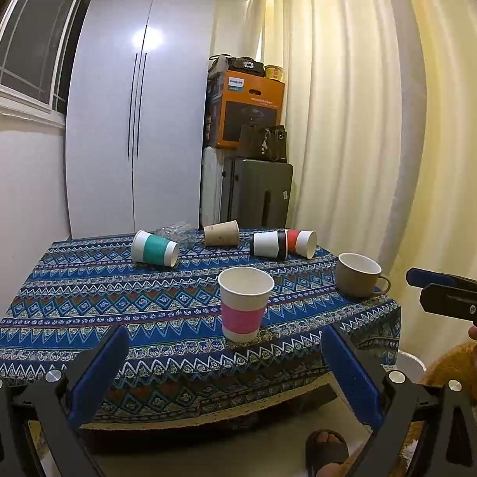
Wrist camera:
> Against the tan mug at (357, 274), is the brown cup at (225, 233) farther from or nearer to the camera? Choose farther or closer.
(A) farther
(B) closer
A
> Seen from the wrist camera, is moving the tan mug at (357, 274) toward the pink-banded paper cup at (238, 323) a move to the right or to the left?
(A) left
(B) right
A
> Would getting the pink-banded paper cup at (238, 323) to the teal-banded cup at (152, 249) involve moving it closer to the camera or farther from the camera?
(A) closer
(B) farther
B
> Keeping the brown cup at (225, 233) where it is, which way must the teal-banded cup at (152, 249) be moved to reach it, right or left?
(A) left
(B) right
B
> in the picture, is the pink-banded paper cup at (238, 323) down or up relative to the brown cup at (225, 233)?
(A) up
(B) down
B
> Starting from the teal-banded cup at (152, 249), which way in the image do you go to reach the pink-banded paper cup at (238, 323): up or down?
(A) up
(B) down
B
